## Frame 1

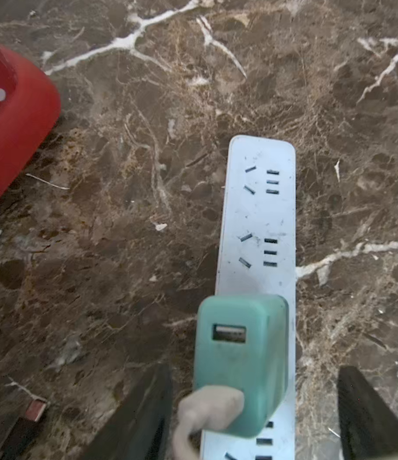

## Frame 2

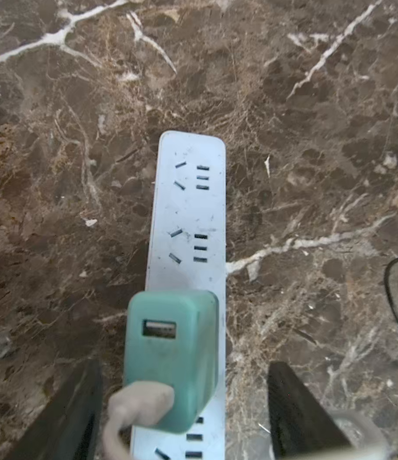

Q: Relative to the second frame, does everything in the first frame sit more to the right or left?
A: right
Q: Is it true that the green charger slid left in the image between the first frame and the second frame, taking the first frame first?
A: yes
